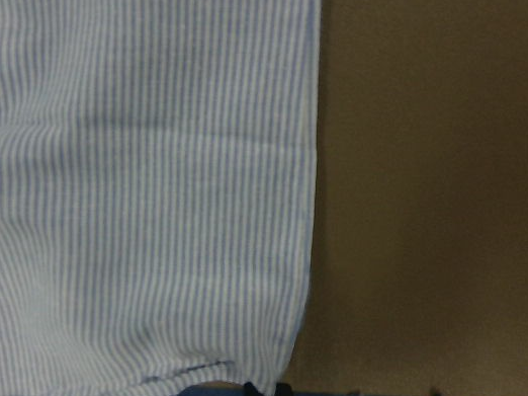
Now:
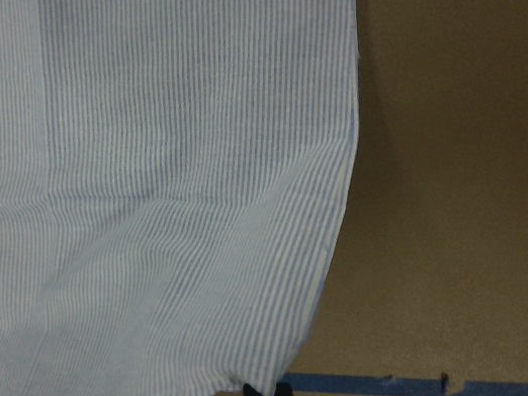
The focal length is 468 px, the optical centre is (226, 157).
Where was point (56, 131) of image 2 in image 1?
out of view
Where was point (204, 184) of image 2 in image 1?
[78, 100]
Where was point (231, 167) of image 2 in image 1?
[120, 73]
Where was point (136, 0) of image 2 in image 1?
out of view
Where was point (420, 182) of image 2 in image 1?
[411, 102]
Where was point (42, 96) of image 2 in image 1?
out of view
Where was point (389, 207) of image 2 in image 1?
[363, 140]
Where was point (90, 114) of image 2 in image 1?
out of view
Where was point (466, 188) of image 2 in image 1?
[481, 113]
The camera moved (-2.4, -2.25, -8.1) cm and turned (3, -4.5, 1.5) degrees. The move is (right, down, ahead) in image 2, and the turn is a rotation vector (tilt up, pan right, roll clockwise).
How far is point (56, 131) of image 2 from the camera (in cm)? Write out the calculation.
Same point in image 1: out of view, so can't triangulate
Depth by eye ≈ 24.2 cm
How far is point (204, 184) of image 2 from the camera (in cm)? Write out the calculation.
Same point in image 1: (78, 100)
Lens distortion: small
With the camera's turn undone = (78, 100) rotated by (-3, 4.5, -1.5) degrees = (117, 129)
Disparity in x = 117 − 204 = -87 px
Pixels from centre = 117 − 226 = -109 px
Depth = (focal length × move right − pixels from centre × move ahead) ÷ disparity = (468 × (-2.4) − (-109) × (-8.1)) ÷ (-87) = (-1123.2 − 882.9) ÷ (-87) = -2006.1 ÷ (-87) = 23.1 cm
